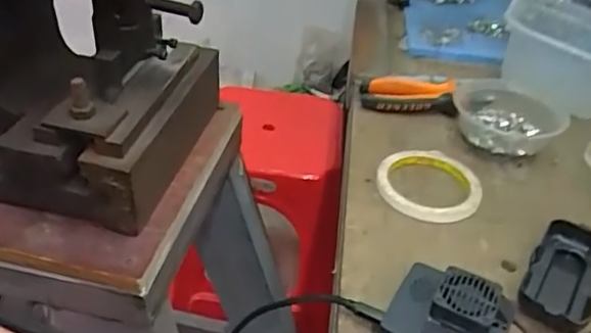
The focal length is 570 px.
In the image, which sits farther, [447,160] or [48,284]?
[447,160]

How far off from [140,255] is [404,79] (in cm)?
36.7

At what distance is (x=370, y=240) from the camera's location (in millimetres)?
486

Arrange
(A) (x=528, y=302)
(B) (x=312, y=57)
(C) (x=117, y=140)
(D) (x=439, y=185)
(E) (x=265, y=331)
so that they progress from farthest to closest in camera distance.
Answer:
(B) (x=312, y=57) → (E) (x=265, y=331) → (D) (x=439, y=185) → (C) (x=117, y=140) → (A) (x=528, y=302)

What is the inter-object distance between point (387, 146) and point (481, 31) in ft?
1.122

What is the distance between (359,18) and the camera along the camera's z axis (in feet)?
2.784

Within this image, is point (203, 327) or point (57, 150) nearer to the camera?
point (57, 150)

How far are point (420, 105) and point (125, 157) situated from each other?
332 millimetres

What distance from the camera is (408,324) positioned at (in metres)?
0.385

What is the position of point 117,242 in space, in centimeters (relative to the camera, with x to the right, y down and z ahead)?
(-16.2, 6.9, 52.0)

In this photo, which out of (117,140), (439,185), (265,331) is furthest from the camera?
(265,331)

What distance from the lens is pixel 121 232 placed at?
0.521 metres

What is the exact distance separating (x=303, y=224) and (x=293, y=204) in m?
0.046

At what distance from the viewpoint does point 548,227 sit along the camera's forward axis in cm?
48.1

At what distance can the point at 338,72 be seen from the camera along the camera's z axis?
1.635 meters

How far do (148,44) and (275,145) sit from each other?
595mm

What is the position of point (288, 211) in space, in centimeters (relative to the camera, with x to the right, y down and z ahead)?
(-1.2, 8.1, 102.4)

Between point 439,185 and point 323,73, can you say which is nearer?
point 439,185

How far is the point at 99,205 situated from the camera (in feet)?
1.673

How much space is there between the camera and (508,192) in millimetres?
556

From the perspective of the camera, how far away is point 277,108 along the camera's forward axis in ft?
3.605

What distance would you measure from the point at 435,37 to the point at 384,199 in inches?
14.65

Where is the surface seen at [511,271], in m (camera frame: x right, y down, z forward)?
(0.178, 0.086, 0.473)
